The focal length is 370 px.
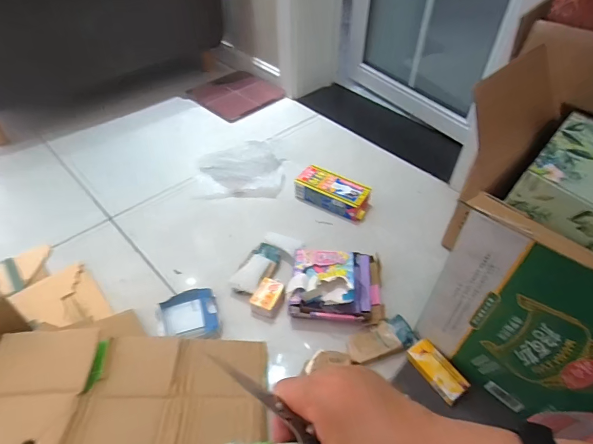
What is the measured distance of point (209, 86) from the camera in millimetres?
1629

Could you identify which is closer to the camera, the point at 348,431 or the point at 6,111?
the point at 348,431

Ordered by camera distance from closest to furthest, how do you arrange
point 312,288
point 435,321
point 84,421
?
point 84,421 → point 435,321 → point 312,288

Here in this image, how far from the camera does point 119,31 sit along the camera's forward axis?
4.706 ft

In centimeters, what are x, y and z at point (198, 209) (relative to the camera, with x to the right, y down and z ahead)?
(-27.3, -3.6, 105.9)

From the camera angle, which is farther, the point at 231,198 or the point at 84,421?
the point at 231,198

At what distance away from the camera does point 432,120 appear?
1292 mm

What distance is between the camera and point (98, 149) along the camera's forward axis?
1.186 metres

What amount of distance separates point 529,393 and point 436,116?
93.8 cm

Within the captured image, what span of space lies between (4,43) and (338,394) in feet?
4.836

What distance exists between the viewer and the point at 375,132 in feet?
5.389

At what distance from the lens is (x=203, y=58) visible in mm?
1665

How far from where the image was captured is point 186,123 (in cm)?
132.0

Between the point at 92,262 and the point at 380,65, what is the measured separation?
3.842ft

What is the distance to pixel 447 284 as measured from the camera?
61.1 centimetres

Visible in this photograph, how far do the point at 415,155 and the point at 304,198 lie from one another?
66.1cm

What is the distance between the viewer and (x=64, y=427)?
0.580m

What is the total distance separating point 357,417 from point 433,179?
1.011 m

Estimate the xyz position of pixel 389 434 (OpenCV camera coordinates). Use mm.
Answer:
(55, 124, 213)

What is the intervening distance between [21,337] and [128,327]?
0.565 feet

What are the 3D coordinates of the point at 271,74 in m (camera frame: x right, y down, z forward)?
(-0.094, -0.576, 1.443)

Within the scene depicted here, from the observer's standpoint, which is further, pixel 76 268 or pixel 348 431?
pixel 76 268

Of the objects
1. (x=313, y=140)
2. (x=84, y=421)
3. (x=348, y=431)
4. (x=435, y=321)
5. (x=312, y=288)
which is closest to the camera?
(x=348, y=431)
